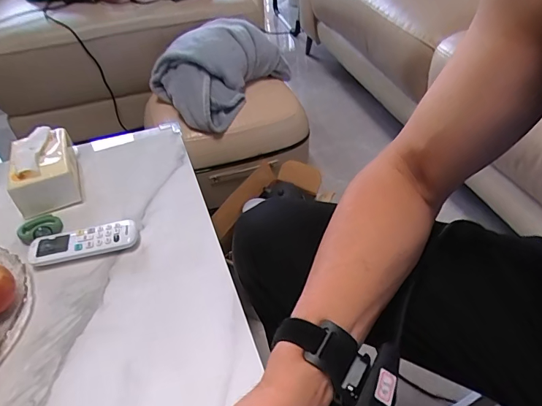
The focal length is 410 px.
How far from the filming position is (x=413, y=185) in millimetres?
380

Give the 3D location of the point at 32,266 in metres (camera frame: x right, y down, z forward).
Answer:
(-0.317, 0.085, 0.544)

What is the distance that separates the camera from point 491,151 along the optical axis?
1.133 ft

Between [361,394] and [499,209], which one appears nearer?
[361,394]

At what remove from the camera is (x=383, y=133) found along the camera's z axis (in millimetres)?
1559

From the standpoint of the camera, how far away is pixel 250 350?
46.4 cm

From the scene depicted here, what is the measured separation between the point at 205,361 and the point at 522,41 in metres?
0.42

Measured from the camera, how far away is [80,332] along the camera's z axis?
0.48 m

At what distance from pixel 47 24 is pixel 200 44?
371 mm

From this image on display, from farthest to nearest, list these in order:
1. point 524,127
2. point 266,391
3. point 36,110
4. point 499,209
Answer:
1. point 36,110
2. point 499,209
3. point 524,127
4. point 266,391

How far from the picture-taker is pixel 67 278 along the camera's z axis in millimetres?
545

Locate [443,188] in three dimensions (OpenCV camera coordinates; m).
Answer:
(0.161, -0.014, 0.383)

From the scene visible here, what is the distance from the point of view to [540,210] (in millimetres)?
817

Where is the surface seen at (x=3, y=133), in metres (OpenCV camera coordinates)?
(-1.140, -0.297, 1.744)

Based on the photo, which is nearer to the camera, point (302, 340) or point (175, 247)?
point (302, 340)

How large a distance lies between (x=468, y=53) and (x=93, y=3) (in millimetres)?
1013

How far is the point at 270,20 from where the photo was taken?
2.71 m

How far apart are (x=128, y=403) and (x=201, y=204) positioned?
11.41 inches

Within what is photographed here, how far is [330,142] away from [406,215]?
1.17 meters

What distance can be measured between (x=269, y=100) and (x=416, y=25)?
45.2 centimetres

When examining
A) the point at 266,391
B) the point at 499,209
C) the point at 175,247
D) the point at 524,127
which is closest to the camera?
the point at 266,391

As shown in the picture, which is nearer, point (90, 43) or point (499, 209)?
point (499, 209)

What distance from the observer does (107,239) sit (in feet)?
1.84
